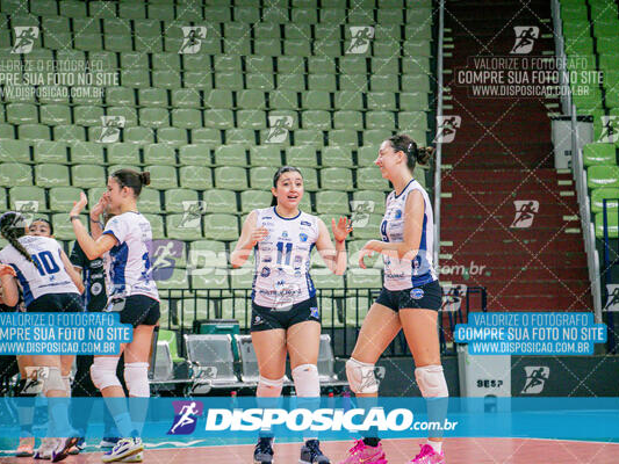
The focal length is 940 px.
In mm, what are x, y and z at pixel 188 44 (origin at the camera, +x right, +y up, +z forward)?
(-1922, 2984, 14892)

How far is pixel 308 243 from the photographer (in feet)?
19.5

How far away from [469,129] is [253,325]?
9852 mm

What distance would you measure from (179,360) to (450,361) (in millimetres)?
3104

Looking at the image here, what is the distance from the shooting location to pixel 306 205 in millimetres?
12235

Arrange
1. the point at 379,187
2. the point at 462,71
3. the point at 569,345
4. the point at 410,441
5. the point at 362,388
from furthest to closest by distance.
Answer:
1. the point at 462,71
2. the point at 379,187
3. the point at 569,345
4. the point at 410,441
5. the point at 362,388

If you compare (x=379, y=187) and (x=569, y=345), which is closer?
(x=569, y=345)

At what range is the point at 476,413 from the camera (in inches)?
399

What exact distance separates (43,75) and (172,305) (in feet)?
15.5

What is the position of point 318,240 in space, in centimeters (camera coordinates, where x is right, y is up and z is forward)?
(6, -6, 603)

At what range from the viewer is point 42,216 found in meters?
11.6

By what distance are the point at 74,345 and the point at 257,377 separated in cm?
261

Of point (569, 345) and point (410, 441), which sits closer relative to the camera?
point (410, 441)

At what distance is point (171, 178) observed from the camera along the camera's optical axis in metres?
12.5

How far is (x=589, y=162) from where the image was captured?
528 inches

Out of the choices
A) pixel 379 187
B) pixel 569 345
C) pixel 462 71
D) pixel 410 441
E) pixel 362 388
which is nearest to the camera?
pixel 362 388

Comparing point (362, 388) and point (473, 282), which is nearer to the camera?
point (362, 388)

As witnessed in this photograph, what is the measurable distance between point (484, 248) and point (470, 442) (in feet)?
19.2

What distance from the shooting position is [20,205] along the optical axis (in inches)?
461

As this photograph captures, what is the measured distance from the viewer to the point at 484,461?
628 centimetres

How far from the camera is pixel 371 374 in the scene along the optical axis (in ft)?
18.5

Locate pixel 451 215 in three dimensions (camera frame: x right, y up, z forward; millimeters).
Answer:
(2037, 242, 13520)

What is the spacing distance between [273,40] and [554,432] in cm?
884
